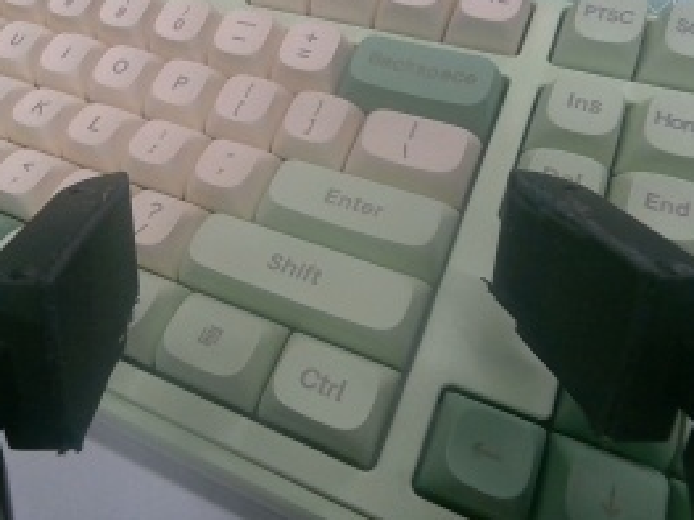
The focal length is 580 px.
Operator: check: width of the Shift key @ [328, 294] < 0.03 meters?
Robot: Yes
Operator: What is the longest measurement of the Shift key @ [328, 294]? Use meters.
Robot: 0.048 meters
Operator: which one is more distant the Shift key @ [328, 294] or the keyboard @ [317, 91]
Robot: The keyboard
